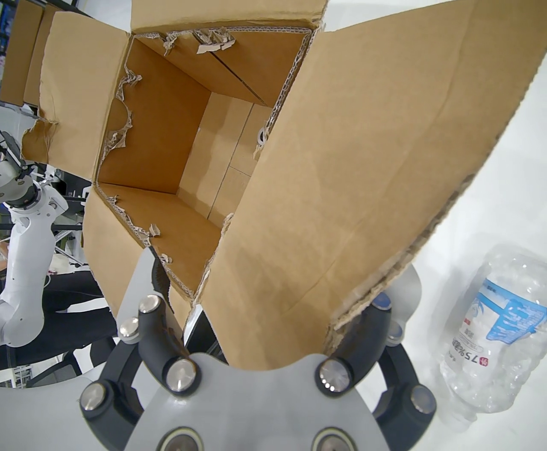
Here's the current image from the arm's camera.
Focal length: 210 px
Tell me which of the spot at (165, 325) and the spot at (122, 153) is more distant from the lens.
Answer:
The spot at (122, 153).
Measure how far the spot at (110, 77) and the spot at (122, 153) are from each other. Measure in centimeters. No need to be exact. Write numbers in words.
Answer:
Twelve centimetres.
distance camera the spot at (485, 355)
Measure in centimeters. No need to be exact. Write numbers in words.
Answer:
Sixteen centimetres.
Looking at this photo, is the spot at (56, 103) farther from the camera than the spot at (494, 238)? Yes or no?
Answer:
Yes.
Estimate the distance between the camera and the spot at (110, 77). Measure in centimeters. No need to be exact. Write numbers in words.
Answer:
Thirty centimetres.
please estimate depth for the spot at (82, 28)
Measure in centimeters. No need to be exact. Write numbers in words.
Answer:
Twenty-seven centimetres.
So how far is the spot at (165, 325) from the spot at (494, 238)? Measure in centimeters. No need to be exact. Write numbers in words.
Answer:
Thirty centimetres.
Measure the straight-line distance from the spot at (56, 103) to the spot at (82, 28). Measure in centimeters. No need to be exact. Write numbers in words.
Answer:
Twelve centimetres.
